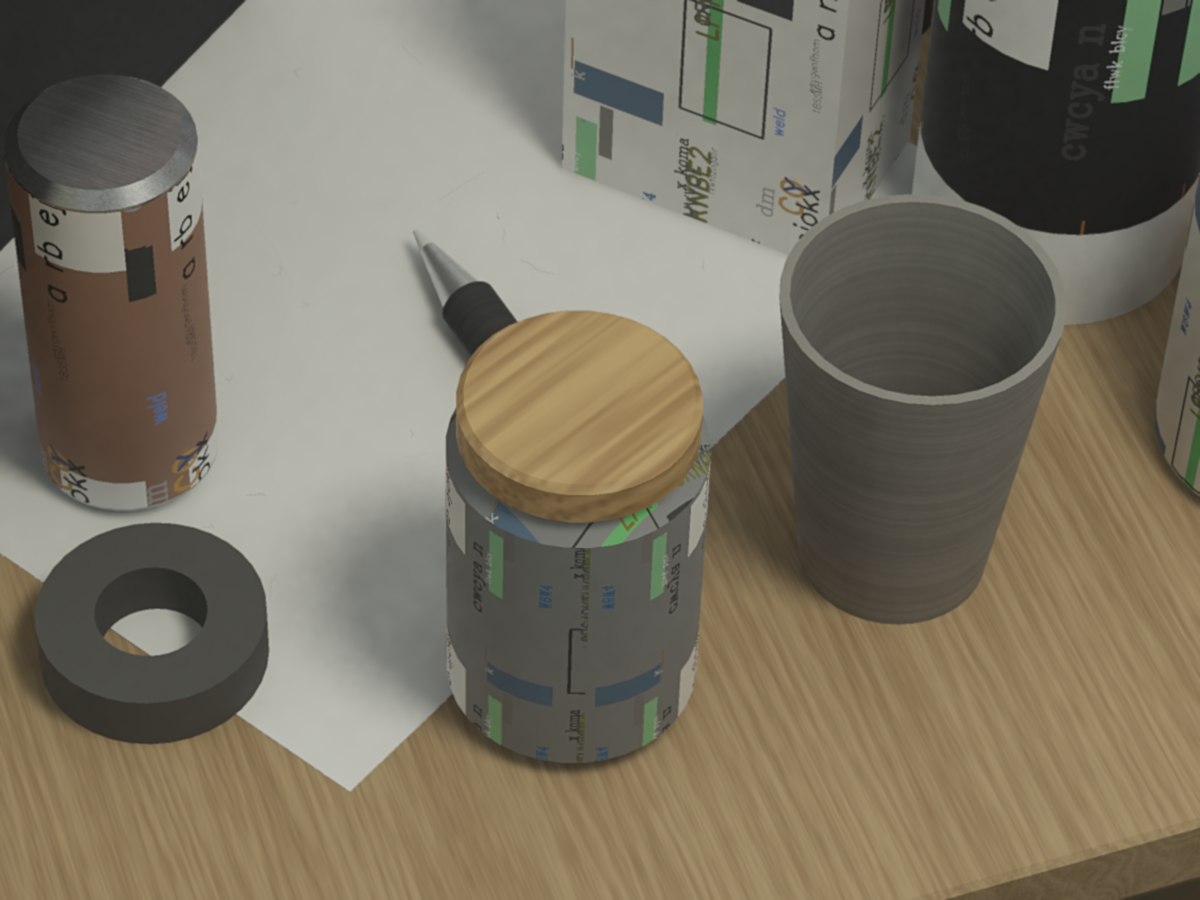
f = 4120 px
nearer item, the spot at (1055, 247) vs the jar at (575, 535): the jar at (575, 535)
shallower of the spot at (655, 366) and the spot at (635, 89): the spot at (655, 366)
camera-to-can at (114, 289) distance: 1139 mm
